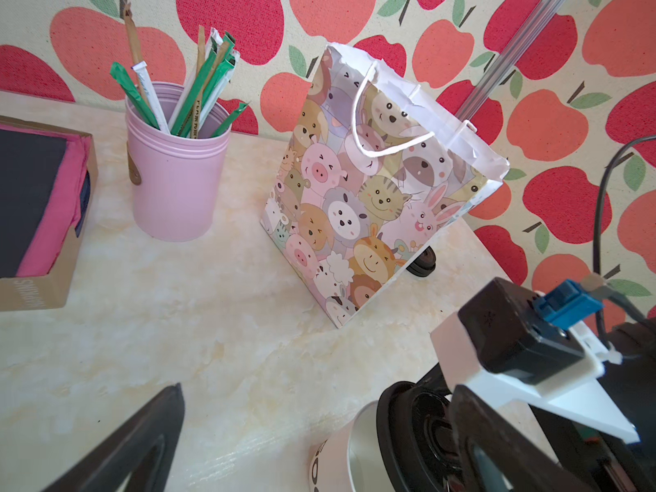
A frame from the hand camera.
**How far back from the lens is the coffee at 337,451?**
Around 23.8 centimeters

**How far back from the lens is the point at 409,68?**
Around 70.0 centimeters

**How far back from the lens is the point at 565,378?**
Around 11.7 centimeters

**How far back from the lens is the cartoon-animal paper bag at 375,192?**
Around 30.4 centimeters

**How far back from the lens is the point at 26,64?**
Around 40.3 centimeters

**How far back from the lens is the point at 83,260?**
Around 30.8 centimeters

